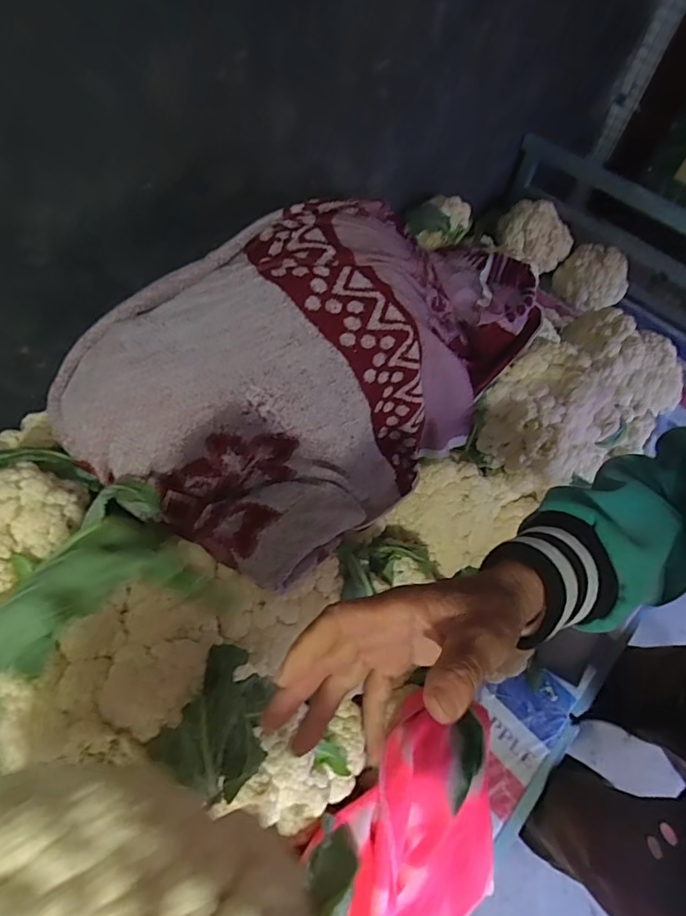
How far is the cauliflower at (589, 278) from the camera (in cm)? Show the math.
Edge pixels: (551, 278), (628, 278)
Real size ≈ 18.4 cm
Size in pixels = 628 − 551 = 77 px
Focal length ≈ 490 px
Depth = focal length × real size / size in pixels = 490 × 18.4 / 77 = 117.1 cm
